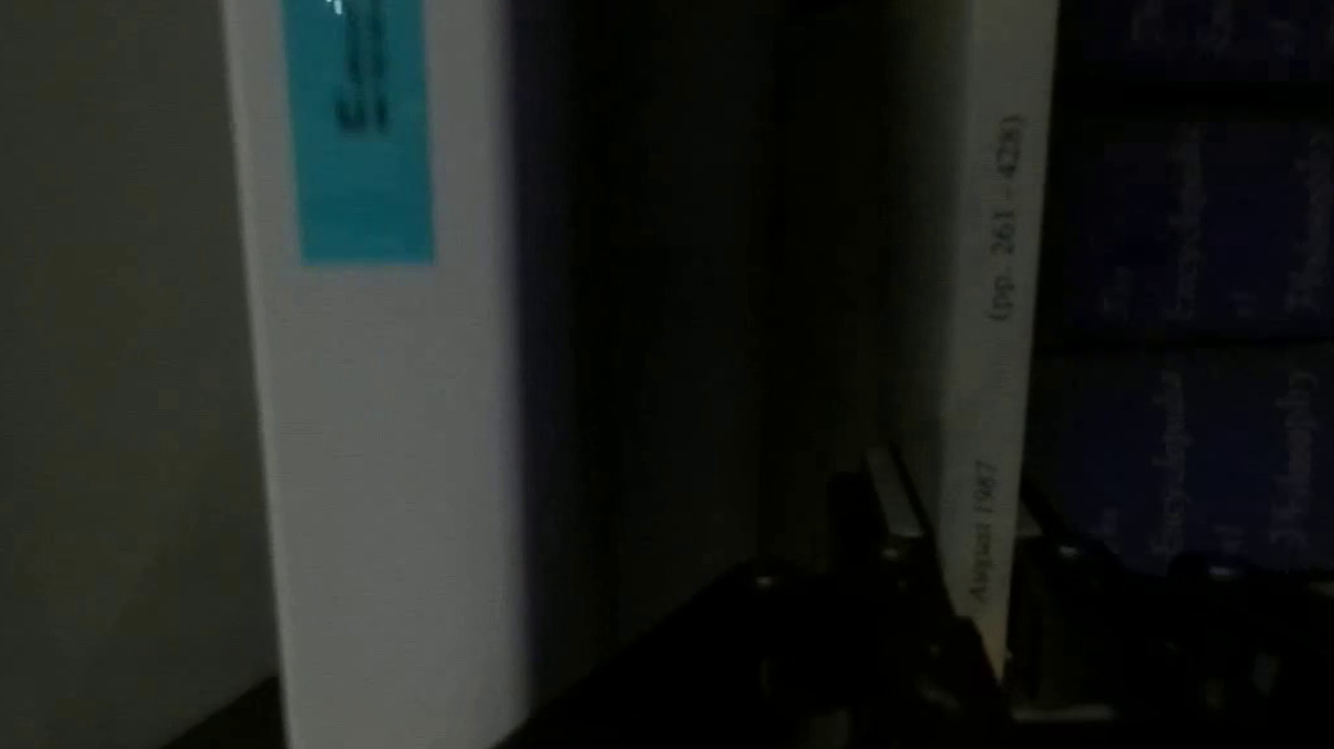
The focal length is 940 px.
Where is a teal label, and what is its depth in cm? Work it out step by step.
Position in the image: (364, 193)
Edge pixels: (288, 103), (427, 96)
Size in the image = sqrt((427 - 288)^2 + (103 - 96)^2) = 139 px
Physical size: about 1.2 cm
Distance = focal length * physical size / size in the image = 940 * 1.2 / 139 = 8.1 cm
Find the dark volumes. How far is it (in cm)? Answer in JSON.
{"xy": [1218, 221], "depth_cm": 18.9}
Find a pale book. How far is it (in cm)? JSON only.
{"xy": [1001, 258], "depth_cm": 11.9}
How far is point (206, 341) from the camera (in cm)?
36.8
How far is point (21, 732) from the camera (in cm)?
37.0
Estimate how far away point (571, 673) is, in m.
0.112
